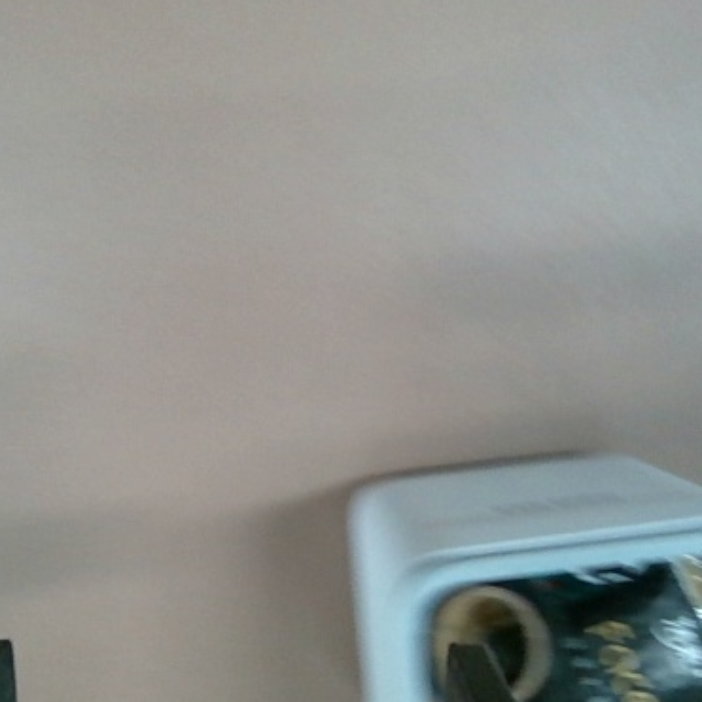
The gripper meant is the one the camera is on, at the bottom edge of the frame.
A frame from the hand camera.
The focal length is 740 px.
Please estimate the fingertips' distance from the black snack packet. In cm, please. No need to be exact.
=> 16 centimetres
